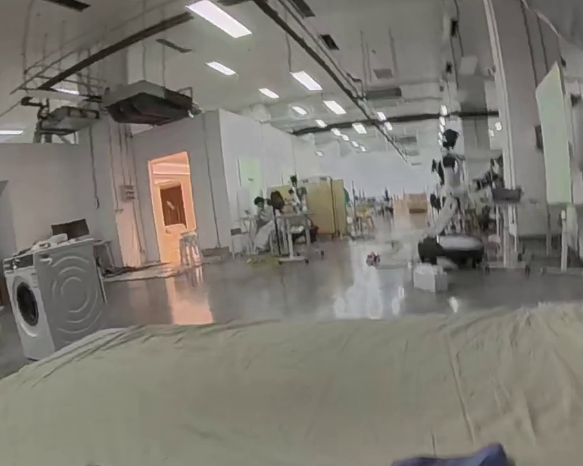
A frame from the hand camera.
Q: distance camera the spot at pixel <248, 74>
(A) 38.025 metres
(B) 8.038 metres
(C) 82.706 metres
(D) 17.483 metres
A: B
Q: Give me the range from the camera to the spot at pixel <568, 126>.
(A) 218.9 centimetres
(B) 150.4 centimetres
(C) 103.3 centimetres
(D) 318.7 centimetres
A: D
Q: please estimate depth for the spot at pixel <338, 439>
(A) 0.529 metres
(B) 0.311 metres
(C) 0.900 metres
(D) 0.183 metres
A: A
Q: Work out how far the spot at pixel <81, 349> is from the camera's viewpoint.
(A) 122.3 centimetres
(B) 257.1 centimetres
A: A
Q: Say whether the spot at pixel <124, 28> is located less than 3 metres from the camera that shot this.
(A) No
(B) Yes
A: A
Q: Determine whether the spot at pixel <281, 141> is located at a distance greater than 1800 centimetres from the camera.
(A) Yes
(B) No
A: B
